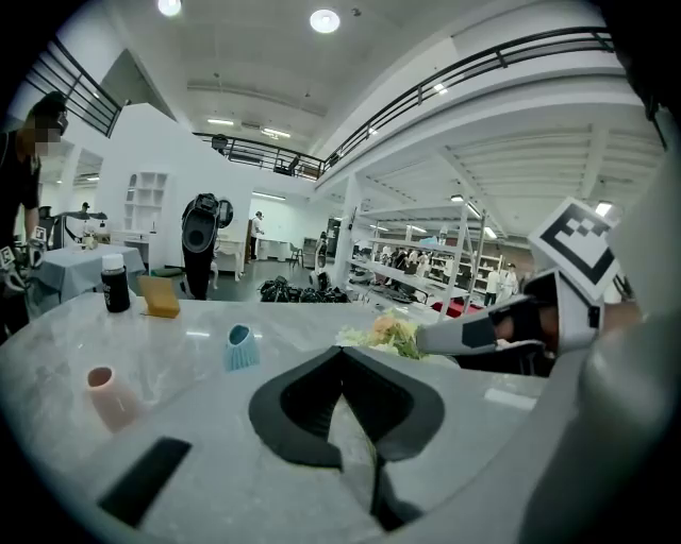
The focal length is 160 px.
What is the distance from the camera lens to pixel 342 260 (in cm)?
292.0

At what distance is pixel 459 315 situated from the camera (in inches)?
63.36

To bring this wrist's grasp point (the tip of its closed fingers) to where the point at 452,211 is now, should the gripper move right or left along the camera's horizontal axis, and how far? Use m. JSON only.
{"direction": "right", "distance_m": 1.201}

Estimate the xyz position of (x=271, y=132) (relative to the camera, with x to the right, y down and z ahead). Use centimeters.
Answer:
(-304.8, -602.3, 556.1)

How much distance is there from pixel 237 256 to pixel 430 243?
3.024 m

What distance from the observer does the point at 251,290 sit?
2.464 metres

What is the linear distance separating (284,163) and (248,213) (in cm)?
286.8

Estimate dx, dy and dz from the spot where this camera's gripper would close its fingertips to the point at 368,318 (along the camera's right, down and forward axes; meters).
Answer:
(0.103, 0.148, 0.507)

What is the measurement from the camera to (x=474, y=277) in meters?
1.518

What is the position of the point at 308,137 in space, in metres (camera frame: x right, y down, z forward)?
(-1.569, -6.274, 6.423)

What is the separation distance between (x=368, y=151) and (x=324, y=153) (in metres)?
4.960

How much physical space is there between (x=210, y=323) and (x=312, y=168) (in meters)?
5.641

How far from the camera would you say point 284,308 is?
1.845ft

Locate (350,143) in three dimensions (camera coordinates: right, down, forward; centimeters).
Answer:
(25.1, -316.0, 350.5)

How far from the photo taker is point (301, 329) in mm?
447

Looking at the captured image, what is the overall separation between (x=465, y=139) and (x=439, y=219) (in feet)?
3.459

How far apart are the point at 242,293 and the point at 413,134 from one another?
3.238 meters

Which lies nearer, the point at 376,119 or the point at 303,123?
the point at 376,119

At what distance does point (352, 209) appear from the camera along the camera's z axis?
2.862 m

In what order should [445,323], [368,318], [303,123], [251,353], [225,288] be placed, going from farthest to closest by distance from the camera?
[303,123] → [225,288] → [368,318] → [251,353] → [445,323]

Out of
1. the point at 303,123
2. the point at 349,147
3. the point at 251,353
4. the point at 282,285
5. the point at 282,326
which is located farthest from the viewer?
the point at 303,123

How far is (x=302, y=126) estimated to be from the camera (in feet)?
18.407

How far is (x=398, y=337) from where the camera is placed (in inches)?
13.99

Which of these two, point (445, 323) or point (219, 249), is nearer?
point (445, 323)

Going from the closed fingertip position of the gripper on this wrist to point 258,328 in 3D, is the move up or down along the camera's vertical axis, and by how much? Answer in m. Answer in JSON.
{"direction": "down", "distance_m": 0.117}

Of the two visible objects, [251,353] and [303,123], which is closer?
[251,353]

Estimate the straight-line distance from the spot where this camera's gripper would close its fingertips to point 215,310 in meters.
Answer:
0.523
